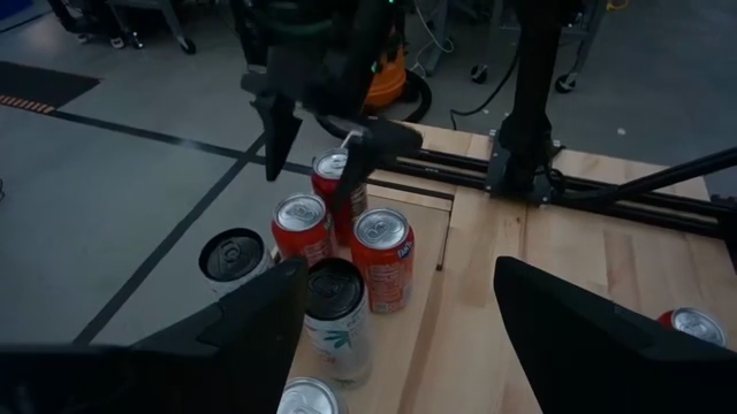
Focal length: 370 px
Fingertips: closer than 36cm to the black-topped can seen at (336, 317)?
=> Yes.
my fingertips and the red can seen at (303, 231), less than 20cm apart?
=> No.
